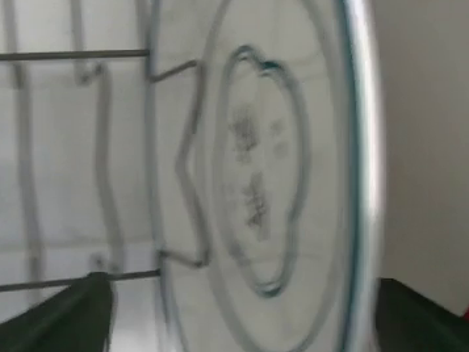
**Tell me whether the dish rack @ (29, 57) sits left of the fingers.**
Yes.

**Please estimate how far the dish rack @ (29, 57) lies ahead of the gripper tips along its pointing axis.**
About 152 mm along the axis.

